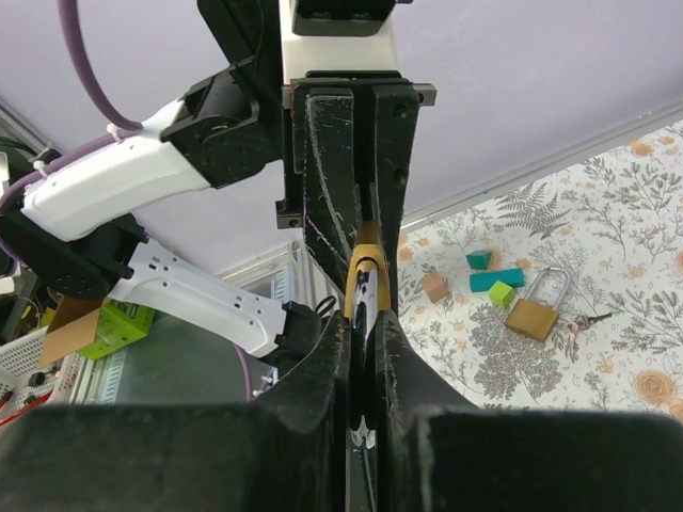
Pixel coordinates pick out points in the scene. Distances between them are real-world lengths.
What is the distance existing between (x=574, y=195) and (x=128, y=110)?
2.249 feet

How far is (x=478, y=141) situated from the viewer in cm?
79.6

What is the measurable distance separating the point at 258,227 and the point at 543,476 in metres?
0.882

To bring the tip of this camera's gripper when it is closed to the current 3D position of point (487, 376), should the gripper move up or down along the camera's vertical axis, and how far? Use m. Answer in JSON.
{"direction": "down", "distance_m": 0.136}

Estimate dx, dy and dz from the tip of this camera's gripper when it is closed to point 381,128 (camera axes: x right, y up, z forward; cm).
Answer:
(1.2, 8.2, 7.7)

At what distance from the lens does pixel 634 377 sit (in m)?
0.510

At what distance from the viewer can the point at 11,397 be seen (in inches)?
49.03

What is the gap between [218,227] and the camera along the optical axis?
88.2cm

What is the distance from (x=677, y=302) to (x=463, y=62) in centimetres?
44.5

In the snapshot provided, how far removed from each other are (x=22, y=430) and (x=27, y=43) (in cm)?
75.3

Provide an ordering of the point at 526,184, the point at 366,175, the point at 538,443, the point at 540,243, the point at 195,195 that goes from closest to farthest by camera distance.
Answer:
the point at 538,443, the point at 366,175, the point at 540,243, the point at 526,184, the point at 195,195

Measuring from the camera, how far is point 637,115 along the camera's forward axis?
787 millimetres

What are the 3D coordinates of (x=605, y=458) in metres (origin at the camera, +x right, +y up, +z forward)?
(0.018, -0.014, 0.031)

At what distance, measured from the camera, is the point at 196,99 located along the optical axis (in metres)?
0.350

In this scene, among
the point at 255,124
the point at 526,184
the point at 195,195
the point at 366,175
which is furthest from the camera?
the point at 195,195

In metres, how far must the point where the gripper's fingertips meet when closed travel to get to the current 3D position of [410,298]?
0.580

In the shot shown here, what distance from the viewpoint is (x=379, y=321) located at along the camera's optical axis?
12.6 cm

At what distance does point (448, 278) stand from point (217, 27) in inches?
20.50

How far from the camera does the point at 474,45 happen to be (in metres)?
0.676

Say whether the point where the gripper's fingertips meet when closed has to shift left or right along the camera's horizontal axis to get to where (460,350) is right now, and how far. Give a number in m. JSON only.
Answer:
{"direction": "right", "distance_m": 0.157}

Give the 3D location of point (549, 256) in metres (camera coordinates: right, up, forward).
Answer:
(0.302, -0.001, 0.654)

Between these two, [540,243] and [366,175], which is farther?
[540,243]

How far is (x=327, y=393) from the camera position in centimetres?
7.9

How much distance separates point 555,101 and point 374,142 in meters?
0.659

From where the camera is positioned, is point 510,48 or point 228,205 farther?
point 228,205

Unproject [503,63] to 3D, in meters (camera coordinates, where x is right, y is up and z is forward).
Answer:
(0.250, 0.297, 0.700)

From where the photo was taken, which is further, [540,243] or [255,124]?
[540,243]
